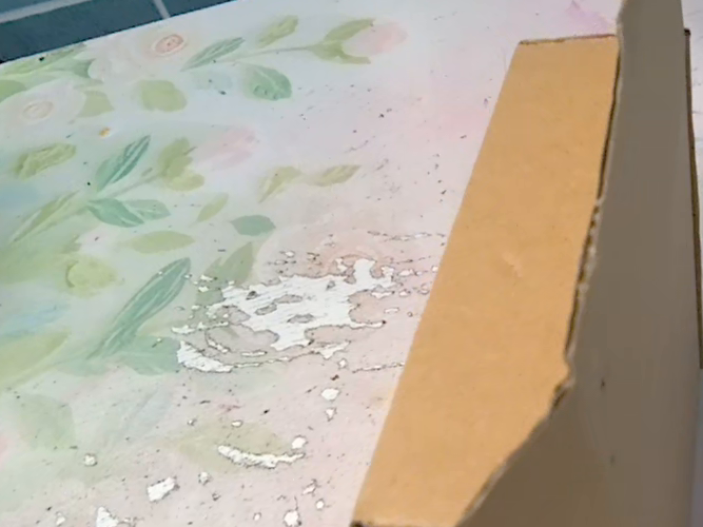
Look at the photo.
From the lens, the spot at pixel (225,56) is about 589 mm away.
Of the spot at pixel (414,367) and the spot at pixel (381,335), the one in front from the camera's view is the spot at pixel (414,367).
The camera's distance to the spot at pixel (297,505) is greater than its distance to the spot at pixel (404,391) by 172 mm.
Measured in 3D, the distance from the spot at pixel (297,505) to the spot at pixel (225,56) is 363 mm.
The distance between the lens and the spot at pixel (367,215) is 426 mm.
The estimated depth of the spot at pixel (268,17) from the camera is 613 mm.
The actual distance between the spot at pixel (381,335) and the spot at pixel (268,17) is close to 331 mm.
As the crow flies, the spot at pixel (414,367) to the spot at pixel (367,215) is 281 mm.
